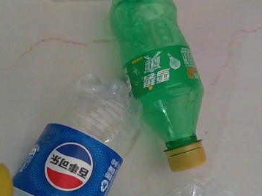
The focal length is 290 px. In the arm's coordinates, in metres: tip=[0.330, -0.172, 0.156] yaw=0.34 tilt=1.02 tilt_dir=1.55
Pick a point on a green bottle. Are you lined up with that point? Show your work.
Green bottle: pixel (160, 78)
Going straight down, the gripper lands at: (79, 194)
Gap right in the picture: about 0.052 m
Gap up in the picture: about 0.084 m
Picture right, in the arm's axes = (cos(yaw), sin(yaw)) = (cos(0.34), sin(0.34)) = (0.943, 0.333)
Picture up, in the arm's axes = (-sin(yaw), cos(yaw)) = (-0.333, 0.943)
Move = gap right * picture right + gap up * picture up = 0.052 * (0.943, 0.333) + 0.084 * (-0.333, 0.943) = (0.021, 0.097) m
Goal = tip + move = (0.330, -0.172) + (0.021, 0.097) = (0.351, -0.075) m
Length of the move = sqrt(0.021^2 + 0.097^2) = 0.099 m
Lined up (within 0.02 m)? 0.099 >= 0.02, so no
